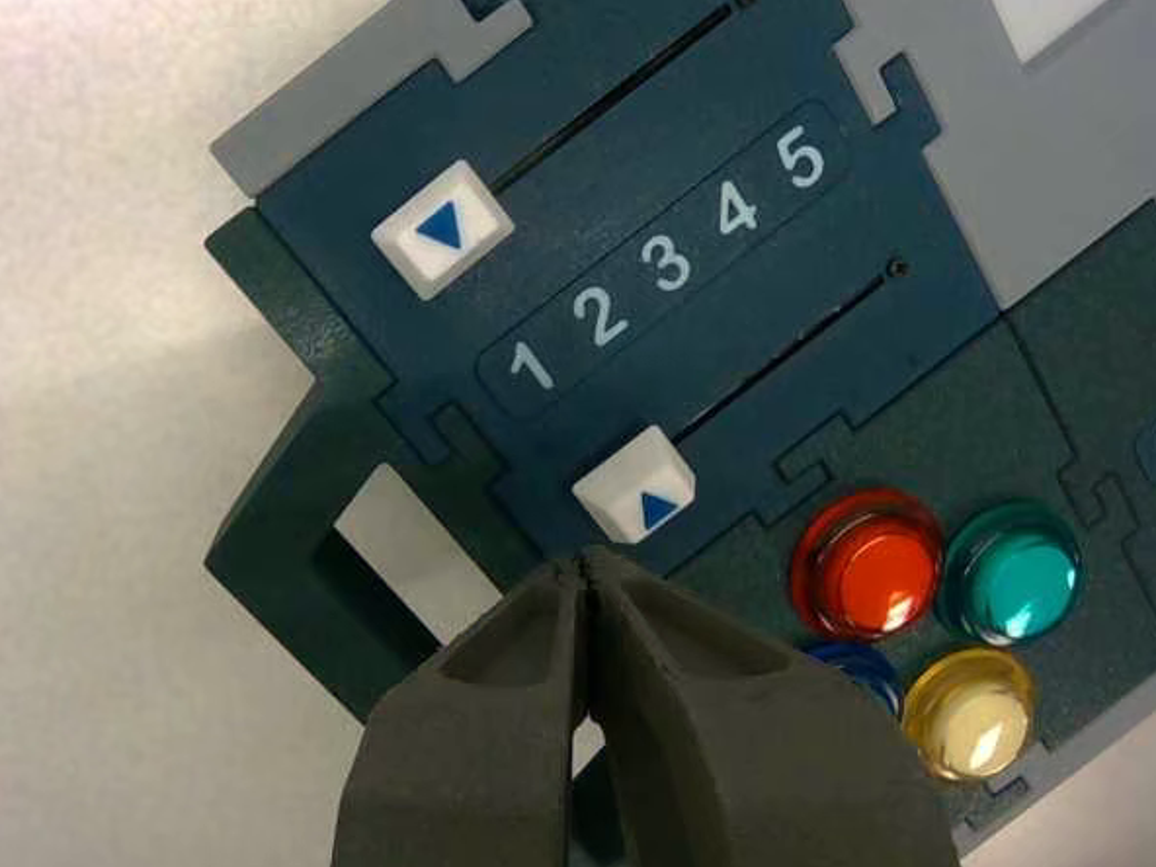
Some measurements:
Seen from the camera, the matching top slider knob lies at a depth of 12.5cm.
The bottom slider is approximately 1.9cm in width.
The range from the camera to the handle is 14.9cm.
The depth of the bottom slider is 14.6cm.
